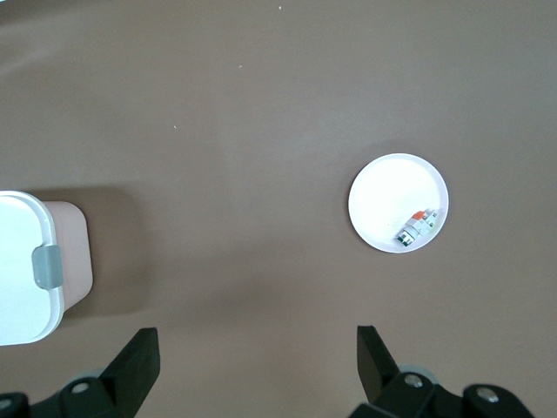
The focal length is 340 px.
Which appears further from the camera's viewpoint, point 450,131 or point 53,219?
point 450,131

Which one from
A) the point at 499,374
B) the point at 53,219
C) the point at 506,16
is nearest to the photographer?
the point at 53,219

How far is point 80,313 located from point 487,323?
0.811 meters

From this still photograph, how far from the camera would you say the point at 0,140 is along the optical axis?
0.647m

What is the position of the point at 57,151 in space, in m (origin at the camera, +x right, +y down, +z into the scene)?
(-0.433, -0.115, 0.647)

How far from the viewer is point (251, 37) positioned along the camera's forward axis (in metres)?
0.621

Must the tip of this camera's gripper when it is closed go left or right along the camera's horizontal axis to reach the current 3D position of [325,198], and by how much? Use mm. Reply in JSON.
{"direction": "right", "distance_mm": 97}

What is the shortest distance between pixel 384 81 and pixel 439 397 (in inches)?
24.29

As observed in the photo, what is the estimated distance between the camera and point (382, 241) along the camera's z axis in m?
0.640

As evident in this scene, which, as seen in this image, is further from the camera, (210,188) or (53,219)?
(210,188)

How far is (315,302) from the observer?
2.164ft

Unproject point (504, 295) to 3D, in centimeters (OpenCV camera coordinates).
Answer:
(43.6, 16.6, 65.0)

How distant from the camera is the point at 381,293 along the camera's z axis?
0.655m

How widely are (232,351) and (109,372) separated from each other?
60.2 cm

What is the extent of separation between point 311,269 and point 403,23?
1.602ft

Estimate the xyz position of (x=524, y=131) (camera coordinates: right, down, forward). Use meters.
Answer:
(0.456, -0.147, 0.623)

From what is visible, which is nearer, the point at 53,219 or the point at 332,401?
the point at 53,219

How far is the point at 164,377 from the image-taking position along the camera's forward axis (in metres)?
0.680

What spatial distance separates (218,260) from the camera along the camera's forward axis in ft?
2.156

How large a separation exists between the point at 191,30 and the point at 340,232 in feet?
1.548

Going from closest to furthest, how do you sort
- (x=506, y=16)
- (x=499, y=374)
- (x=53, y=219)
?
(x=53, y=219)
(x=506, y=16)
(x=499, y=374)

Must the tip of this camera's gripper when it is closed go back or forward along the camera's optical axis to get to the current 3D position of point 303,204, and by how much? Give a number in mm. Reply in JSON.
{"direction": "forward", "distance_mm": 481}

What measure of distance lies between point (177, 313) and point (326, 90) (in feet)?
1.707

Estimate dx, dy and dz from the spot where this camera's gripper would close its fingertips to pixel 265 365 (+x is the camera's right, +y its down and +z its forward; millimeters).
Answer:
(-19, 251, 509)

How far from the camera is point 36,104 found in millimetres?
640

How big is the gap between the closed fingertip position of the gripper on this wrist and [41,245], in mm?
486

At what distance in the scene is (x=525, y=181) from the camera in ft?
2.070
